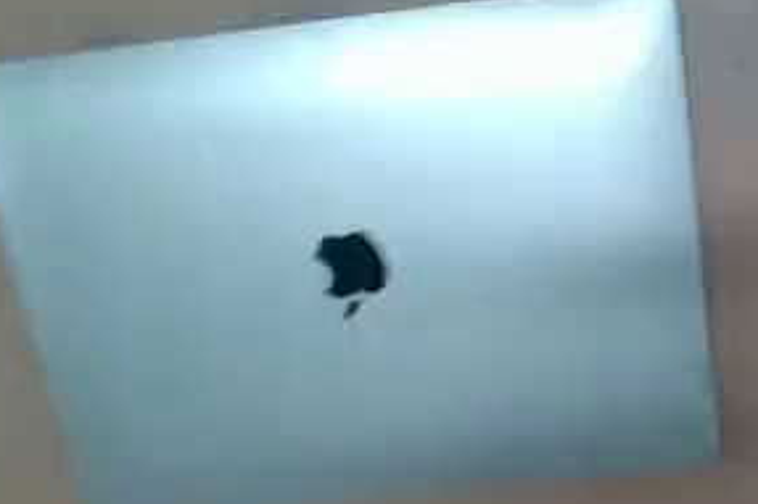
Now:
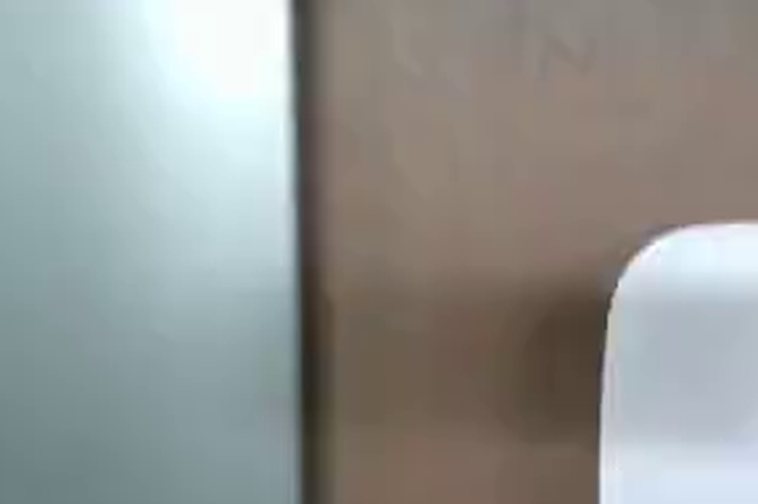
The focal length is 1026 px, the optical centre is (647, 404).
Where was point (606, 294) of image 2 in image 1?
out of view
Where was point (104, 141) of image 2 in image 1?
[608, 184]
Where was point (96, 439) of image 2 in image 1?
[611, 323]
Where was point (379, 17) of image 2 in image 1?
[723, 106]
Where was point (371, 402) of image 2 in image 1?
[733, 288]
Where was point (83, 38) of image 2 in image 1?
[596, 139]
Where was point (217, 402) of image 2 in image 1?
[667, 297]
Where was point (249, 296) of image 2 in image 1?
[678, 245]
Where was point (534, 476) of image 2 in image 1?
out of view
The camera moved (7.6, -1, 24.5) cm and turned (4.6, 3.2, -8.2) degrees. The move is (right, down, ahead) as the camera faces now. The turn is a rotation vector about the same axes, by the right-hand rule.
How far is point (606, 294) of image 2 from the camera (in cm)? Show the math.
In image 1: out of view, so can't triangulate
Estimated depth ≈ 21.6 cm
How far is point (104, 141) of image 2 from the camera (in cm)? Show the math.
In image 1: (608, 184)
Lens distortion: small
Corrected for the turn = (608, 184) rotated by (-4.6, -3.2, 8.2) degrees = (577, 261)
Parallax in x = 577 − 104 = 473 px
Pixels from centre = 577 − 647 = -70 px
Depth = (focal length × move right − pixels from centre × move ahead) / parallax = (1026 × 7.6 − (-70) × 24.5) / 473 = (7797.6 − (-1715)) / 473 = 9512.6 / 473 = 20.1 cm
